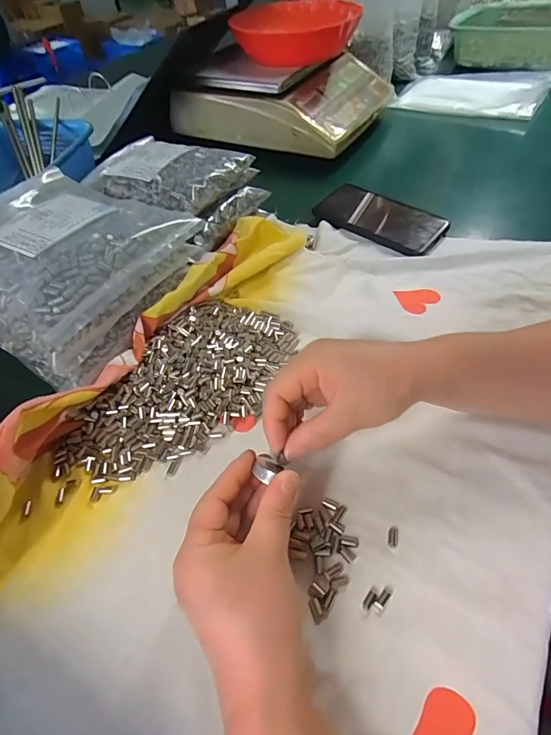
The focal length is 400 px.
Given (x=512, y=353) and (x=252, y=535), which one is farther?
(x=512, y=353)

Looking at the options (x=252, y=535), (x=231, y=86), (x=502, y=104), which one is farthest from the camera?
(x=502, y=104)

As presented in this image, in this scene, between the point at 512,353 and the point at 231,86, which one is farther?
the point at 231,86

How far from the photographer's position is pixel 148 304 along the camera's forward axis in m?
0.398

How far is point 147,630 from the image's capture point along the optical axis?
0.243 meters

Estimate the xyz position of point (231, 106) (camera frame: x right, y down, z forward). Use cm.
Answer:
(-7.0, -41.7, 63.8)

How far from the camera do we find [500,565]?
0.849ft

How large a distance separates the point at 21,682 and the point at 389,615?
22.2cm

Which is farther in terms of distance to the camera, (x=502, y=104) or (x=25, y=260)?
(x=502, y=104)

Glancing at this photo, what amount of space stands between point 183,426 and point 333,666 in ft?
0.659

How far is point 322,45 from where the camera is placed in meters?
0.626

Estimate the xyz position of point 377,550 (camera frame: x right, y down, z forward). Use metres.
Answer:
(0.069, 0.124, 0.271)

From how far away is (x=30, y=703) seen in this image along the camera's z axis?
0.226 m

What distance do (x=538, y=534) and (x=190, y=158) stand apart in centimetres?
48.6

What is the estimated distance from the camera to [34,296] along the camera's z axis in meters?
0.314

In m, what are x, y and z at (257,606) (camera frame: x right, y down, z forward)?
(-0.009, 0.121, 0.201)

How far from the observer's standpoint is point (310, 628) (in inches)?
9.64

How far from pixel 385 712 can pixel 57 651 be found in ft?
0.638

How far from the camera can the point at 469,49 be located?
0.853 meters

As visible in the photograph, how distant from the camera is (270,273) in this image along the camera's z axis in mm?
461

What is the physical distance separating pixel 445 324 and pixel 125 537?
1.133ft

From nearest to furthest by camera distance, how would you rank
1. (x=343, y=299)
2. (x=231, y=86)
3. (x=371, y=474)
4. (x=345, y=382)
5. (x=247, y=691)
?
(x=247, y=691) → (x=345, y=382) → (x=371, y=474) → (x=343, y=299) → (x=231, y=86)

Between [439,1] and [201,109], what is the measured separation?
0.627 metres
